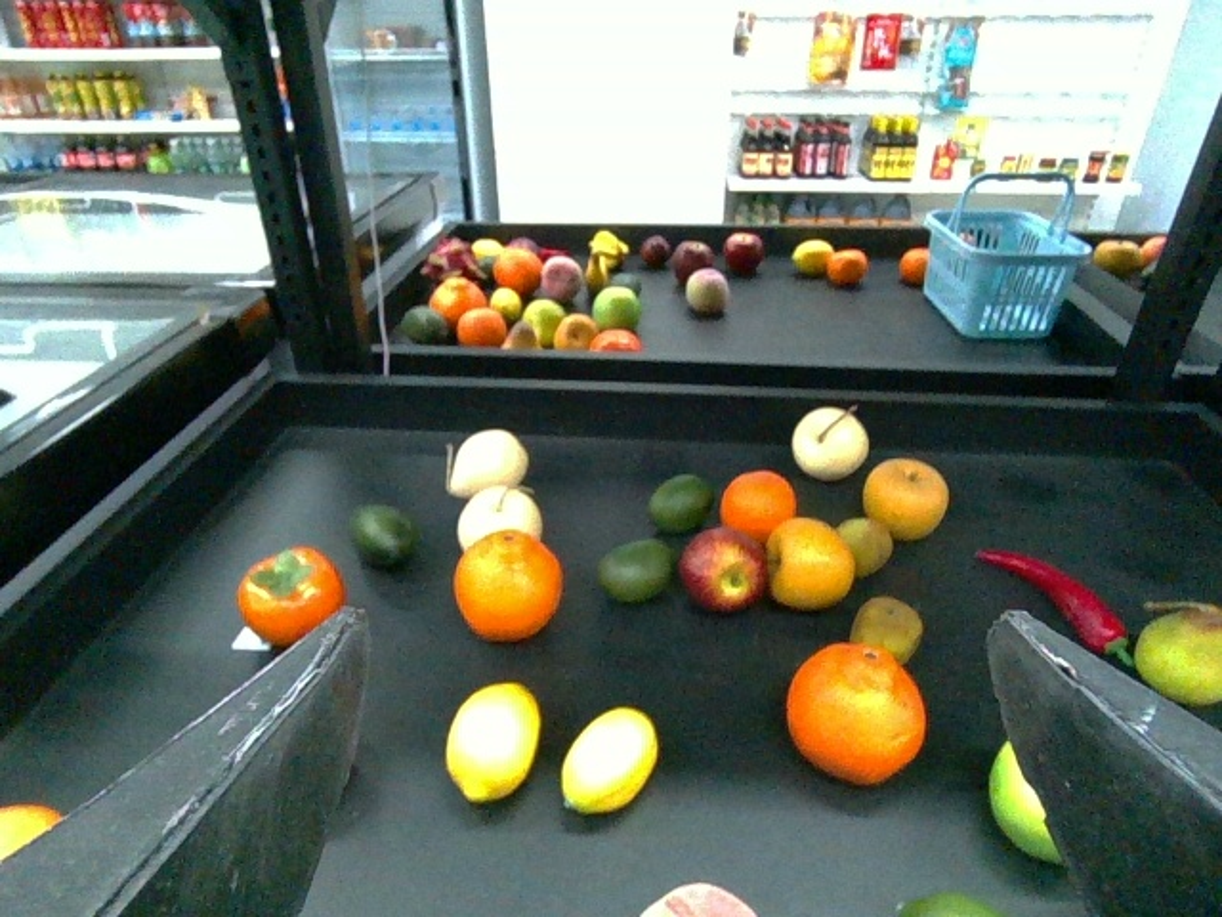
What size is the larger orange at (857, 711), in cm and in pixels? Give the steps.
True size ≈ 9.6 cm
Opposite edges: (809, 760), (902, 667)
Size in the image = √((902 − 809)² + (760 − 667)²) = 132 px
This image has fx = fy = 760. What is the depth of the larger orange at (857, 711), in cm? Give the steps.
Depth = focal length × true size / size in the image = 760 × 9.6 / 132 = 55.3 cm
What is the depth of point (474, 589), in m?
0.67
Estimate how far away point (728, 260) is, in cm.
154.5
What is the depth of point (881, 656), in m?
0.55
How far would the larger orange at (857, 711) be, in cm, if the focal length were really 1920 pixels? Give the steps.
Depth = focal length × true size / size in the image = 1920 × 9.6 / 132 = 139.6 cm
